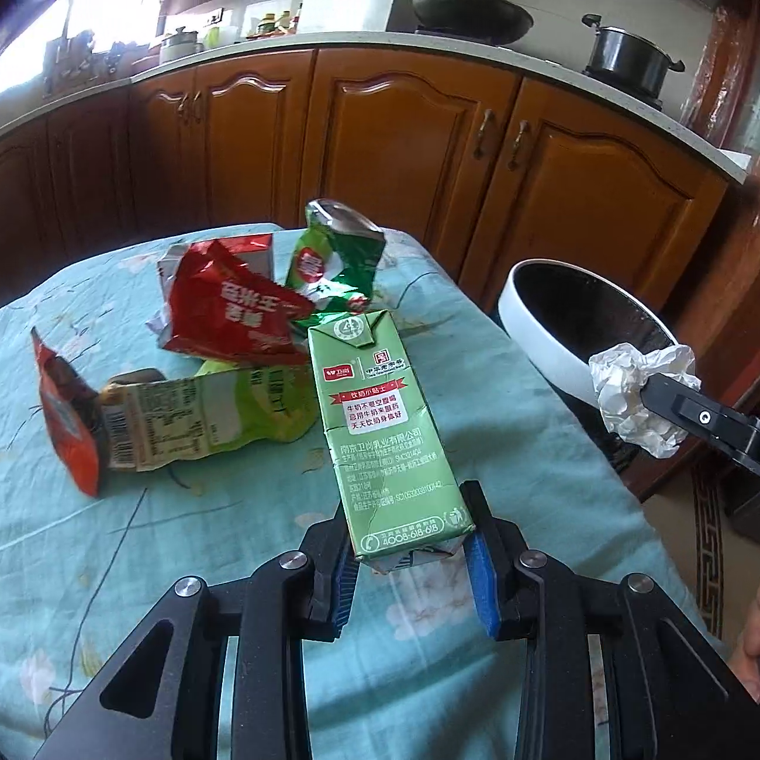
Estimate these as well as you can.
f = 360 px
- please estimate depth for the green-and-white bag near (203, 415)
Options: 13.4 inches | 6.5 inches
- 6.5 inches
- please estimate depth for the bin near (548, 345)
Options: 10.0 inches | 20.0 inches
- 10.0 inches
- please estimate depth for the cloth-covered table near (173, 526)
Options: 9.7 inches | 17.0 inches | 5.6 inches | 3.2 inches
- 5.6 inches
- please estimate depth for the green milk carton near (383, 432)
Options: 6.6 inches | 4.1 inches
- 4.1 inches
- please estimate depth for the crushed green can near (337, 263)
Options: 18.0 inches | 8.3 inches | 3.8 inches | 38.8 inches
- 8.3 inches
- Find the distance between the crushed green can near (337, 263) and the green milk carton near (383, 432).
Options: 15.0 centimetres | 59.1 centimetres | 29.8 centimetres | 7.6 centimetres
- 15.0 centimetres
